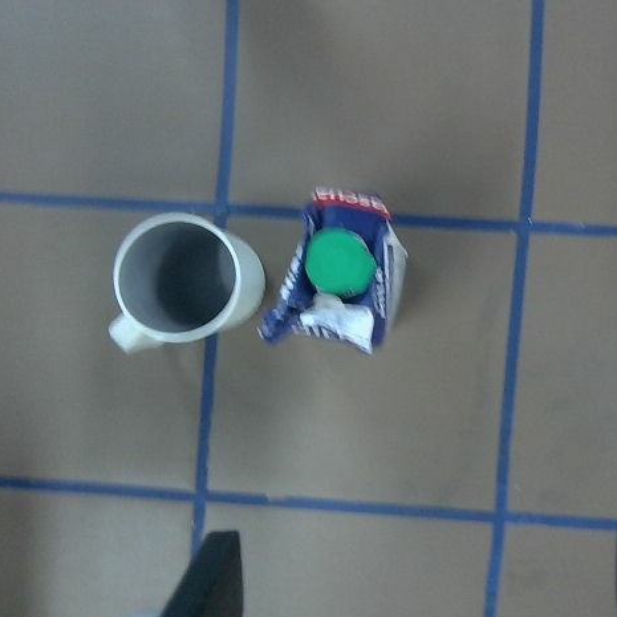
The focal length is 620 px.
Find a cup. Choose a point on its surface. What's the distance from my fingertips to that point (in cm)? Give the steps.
Where the fingertips would meet: at (424, 540), depth: about 16.0 cm
Cup: at (189, 281), depth: about 49.4 cm
Forward = object depth - fingertip depth = 49.4 - 16.0 = 33.4 cm
Right of the fingertips: about -16.4 cm
Down from the fingertips: about -8.7 cm
Straight-line distance = sqrt(forward^2 + right^2 + down^2) = sqrt(33.4^2 + (-16.4)^2 + (-8.7)^2) = 38.2 cm
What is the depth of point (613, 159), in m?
0.483
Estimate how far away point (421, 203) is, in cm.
48.9
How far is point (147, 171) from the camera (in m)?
0.494
